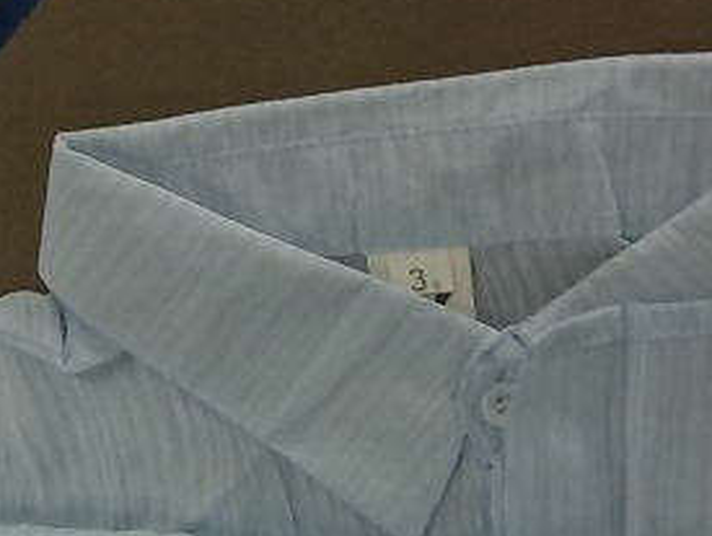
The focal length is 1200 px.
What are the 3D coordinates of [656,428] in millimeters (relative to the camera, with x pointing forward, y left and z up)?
(295, -71, -38)

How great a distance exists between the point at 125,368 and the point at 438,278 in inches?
3.36

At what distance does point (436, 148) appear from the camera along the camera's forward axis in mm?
292

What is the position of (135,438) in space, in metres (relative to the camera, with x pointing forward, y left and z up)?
(0.317, 0.058, -0.045)

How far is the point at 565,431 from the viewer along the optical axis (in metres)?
0.299

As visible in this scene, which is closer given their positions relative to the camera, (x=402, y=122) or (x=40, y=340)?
(x=402, y=122)

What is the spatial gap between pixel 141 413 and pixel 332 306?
59mm

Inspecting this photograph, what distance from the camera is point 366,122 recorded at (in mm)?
293

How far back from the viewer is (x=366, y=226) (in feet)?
0.978

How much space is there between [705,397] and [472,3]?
0.353 feet

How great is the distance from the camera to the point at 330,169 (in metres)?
0.296

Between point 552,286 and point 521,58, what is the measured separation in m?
0.055

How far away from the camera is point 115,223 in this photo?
303 millimetres

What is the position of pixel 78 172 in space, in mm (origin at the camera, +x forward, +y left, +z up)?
(299, 70, 24)

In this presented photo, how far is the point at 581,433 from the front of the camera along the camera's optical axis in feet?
0.982

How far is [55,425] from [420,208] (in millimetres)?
114

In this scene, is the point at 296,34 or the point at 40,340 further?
the point at 40,340

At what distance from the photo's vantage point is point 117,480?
0.319 m

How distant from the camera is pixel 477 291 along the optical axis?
0.298 metres

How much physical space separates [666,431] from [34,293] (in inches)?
6.38
